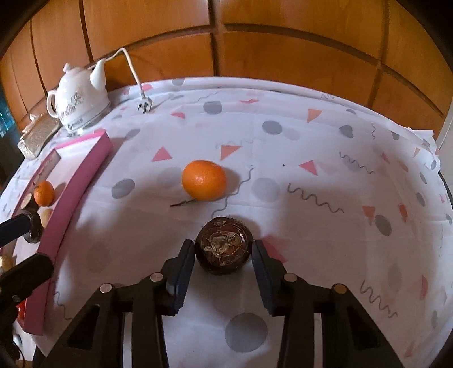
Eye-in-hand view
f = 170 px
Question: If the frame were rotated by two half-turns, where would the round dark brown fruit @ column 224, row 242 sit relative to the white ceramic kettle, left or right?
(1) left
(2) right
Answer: 2

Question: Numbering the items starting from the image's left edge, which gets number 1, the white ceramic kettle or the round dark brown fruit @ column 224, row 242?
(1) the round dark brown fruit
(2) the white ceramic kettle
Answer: 2

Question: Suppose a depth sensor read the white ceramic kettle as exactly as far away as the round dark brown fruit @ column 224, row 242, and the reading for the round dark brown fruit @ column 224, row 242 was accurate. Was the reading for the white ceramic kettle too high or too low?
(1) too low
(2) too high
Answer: 1

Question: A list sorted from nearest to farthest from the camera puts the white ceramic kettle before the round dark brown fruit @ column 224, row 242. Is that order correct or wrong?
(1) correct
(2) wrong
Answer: 2

